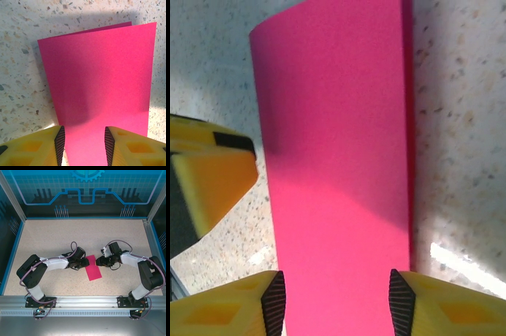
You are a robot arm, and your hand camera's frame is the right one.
Query: Does the direction the gripper faces take it within 50 mm of the paper located at x=336, y=146? Write 1 for yes and 0 for no.
Result: 1
Query: How far forward of the tool tip is the paper located at x=336, y=146, along the tool axis (mm)?
Result: around 52 mm
